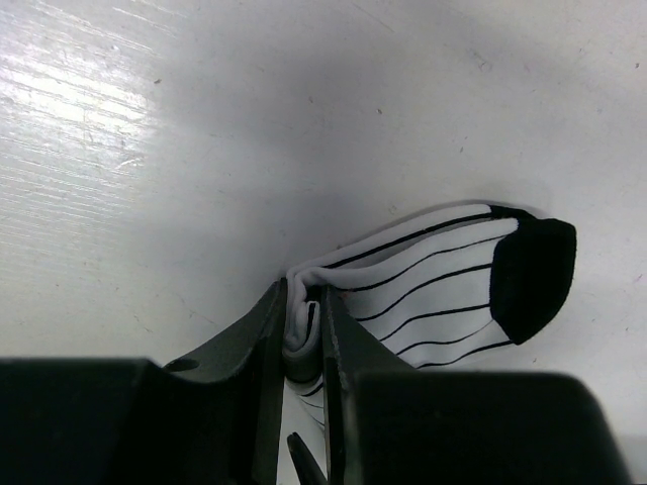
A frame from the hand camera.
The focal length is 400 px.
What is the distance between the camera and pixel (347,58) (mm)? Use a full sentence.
From the lens, pixel (347,58) is about 115 mm away.
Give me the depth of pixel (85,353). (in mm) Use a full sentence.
Pixel (85,353) is at a depth of 150 mm.
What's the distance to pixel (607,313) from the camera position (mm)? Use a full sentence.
From where the picture was taken, pixel (607,313) is about 207 mm away.
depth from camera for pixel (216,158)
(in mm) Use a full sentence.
Measured from the camera, pixel (216,158) is 122 mm away.
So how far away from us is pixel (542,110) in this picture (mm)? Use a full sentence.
The distance between the lens and pixel (542,110) is 137 mm.
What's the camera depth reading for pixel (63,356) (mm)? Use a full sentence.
The camera's distance to pixel (63,356) comes out to 149 mm.
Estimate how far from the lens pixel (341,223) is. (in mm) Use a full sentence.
Seen from the camera, pixel (341,223) lies at a depth of 143 mm.
